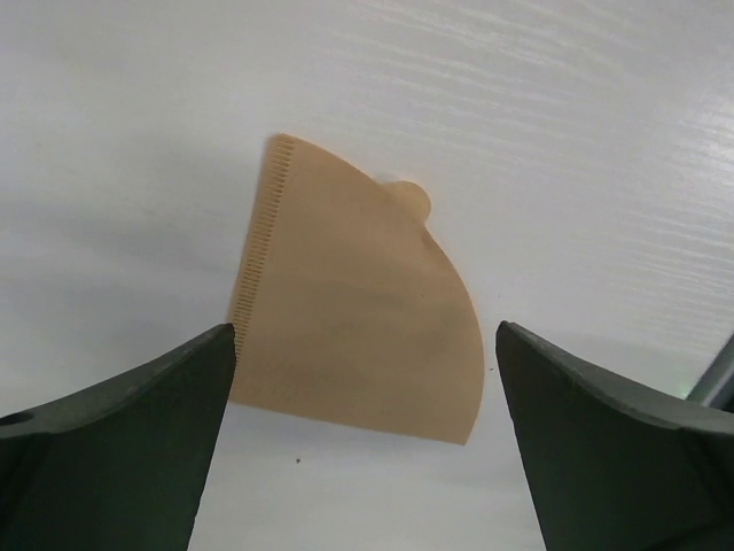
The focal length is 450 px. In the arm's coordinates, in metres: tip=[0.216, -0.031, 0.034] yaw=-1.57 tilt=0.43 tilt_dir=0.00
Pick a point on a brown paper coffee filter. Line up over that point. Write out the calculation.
Brown paper coffee filter: at (352, 316)
Spot straight below the gripper: (365, 296)
Error right in the picture: about -0.005 m
Error up in the picture: about -0.009 m
Picture right, in the arm's axes = (cos(yaw), sin(yaw)) = (cos(-1.57), sin(-1.57)) = (0.001, -1.000)
Picture up, in the arm's axes = (-sin(yaw), cos(yaw)) = (1.000, 0.001)
Move = error right * picture right + error up * picture up = -0.005 * (0.001, -1.000) + (-0.009) * (1.000, 0.001) = (-0.009, 0.005) m
Target = tip + move = (0.216, -0.031) + (-0.009, 0.005) = (0.207, -0.026) m
Length of the move = sqrt((-0.009)^2 + 0.005^2) = 0.010 m
Already lined up (within 0.02 m)? 0.010 < 0.02, so yes
